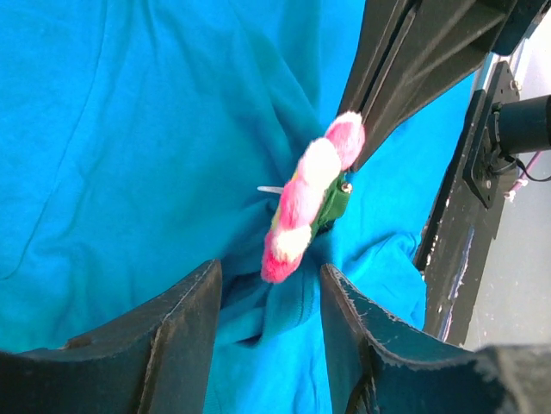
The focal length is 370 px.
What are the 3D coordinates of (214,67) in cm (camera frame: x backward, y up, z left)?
(-20.0, 7.4, 3.2)

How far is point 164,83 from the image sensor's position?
18.7 centimetres

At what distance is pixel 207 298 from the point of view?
0.12m

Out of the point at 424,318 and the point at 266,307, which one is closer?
the point at 266,307

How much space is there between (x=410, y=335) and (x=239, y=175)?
5.72 inches

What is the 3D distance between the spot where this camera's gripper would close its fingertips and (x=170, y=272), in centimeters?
6.5

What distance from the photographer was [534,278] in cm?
55.5

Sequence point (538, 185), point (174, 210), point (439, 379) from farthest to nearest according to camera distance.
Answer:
point (538, 185) → point (174, 210) → point (439, 379)

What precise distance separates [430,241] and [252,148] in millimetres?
239

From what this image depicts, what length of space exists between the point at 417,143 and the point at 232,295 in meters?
0.24

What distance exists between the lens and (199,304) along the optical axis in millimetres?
109

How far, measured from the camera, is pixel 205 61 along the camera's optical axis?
0.654ft

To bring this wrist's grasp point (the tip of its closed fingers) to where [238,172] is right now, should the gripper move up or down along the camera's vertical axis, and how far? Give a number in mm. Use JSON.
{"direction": "up", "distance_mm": 44}

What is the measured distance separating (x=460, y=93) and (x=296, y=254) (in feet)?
1.23

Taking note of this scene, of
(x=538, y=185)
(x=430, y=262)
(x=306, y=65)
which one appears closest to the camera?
(x=306, y=65)

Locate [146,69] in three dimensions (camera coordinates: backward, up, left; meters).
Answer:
(-0.182, 0.066, 0.062)

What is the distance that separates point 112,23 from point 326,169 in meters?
0.13

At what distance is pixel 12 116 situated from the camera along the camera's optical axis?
0.15 meters

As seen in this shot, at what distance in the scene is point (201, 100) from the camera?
0.20 m

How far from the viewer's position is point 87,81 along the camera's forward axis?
0.542ft

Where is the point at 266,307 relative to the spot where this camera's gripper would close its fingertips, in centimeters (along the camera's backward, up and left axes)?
(-4.3, -2.7, 0.3)

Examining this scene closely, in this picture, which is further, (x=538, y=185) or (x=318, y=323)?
(x=538, y=185)

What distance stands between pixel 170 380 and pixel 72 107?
129 mm

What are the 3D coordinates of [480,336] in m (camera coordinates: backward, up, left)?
(-0.425, -0.153, -0.242)

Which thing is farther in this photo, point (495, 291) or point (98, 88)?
point (495, 291)

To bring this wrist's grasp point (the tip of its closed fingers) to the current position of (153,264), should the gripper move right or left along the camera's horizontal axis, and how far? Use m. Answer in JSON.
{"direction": "left", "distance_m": 0.057}

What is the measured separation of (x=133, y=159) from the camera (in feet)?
0.58
